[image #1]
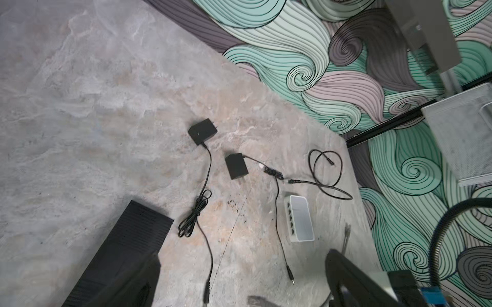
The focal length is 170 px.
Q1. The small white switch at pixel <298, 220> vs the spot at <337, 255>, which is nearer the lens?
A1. The spot at <337, 255>

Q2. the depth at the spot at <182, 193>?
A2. 0.312 m

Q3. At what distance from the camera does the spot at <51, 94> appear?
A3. 0.253 m

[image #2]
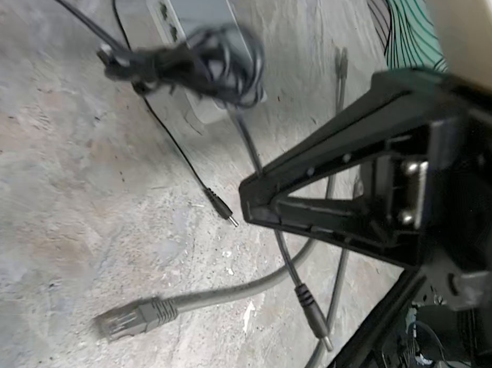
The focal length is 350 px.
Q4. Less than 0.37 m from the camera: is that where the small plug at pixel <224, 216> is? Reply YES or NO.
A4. YES

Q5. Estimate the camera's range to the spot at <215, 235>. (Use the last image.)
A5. 0.268 m

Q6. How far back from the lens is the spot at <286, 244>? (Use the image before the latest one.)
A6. 0.406 m

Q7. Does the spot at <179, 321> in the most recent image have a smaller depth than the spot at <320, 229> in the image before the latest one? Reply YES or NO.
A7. YES

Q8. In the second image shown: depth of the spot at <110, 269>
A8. 0.208 m

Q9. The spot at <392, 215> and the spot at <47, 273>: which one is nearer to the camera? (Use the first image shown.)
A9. The spot at <47, 273>

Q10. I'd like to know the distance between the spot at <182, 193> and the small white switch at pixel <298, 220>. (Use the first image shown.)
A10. 0.289 m

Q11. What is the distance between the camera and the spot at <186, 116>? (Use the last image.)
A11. 0.281 m

